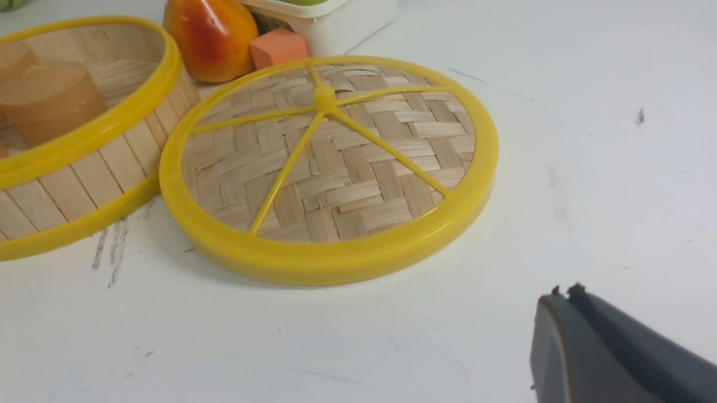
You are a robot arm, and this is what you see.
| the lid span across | 20.8 cm |
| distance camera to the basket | 31.9 cm |
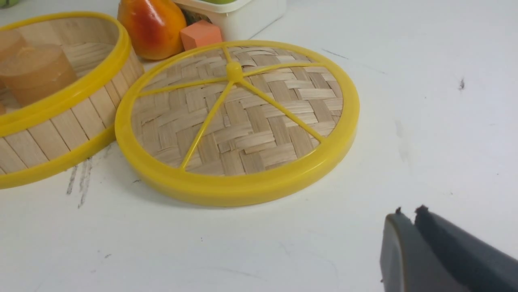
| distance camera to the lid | 29.9 cm |
